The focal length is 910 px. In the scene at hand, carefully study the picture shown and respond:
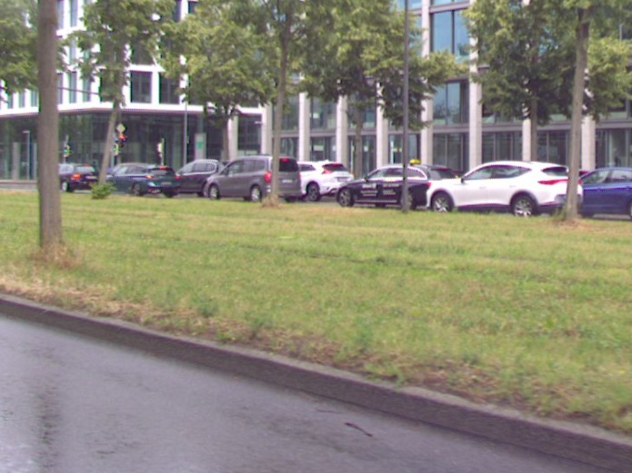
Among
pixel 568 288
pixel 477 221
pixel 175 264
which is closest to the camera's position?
pixel 568 288

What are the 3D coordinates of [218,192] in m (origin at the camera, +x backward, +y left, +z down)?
(-36.59, 3.68, -1.71)

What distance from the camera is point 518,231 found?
62.7ft

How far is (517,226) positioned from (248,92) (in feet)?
94.9

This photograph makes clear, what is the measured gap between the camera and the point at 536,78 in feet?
109

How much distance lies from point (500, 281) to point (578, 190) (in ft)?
28.6

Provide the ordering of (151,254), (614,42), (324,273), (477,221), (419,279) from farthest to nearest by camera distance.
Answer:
(477,221), (614,42), (151,254), (324,273), (419,279)

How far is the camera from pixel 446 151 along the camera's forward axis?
5428cm

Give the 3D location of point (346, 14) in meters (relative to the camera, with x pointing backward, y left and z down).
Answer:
(-23.93, -0.86, -5.74)

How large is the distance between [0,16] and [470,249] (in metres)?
30.4

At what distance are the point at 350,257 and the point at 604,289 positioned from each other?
477 cm

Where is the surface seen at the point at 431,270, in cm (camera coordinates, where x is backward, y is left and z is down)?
(-1176, -152, 42)

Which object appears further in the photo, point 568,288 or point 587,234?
point 587,234

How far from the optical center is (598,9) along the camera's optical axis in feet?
58.4

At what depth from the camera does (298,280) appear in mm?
11089

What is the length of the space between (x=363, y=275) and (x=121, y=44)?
23.4 m

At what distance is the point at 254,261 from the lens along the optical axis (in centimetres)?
1266

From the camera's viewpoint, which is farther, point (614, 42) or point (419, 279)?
point (614, 42)

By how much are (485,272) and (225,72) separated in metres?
39.1

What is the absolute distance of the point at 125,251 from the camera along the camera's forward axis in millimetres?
15194

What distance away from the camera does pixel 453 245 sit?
15.5m

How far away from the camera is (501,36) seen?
3135 cm

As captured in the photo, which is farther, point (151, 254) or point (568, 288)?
point (151, 254)
